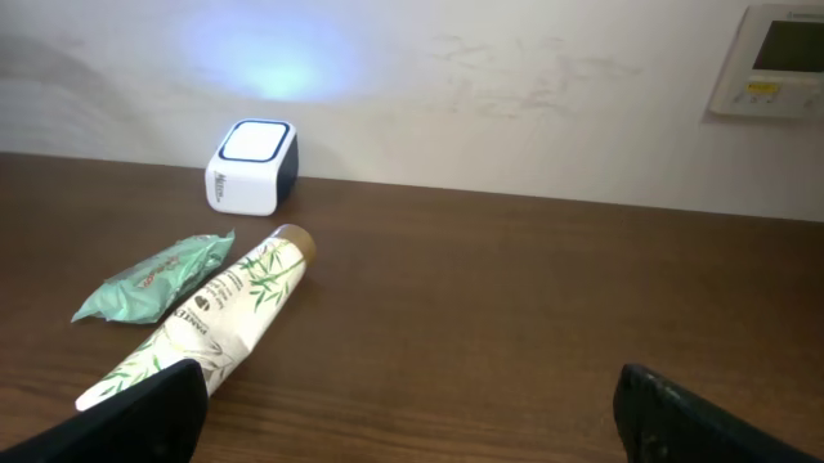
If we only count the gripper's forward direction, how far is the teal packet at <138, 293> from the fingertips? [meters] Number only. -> 0.202
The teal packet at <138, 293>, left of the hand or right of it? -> left
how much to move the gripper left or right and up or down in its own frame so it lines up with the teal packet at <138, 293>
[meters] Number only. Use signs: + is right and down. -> (-0.213, 0.110)
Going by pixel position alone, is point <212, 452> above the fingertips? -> no
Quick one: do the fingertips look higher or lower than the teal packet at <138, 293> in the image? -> lower
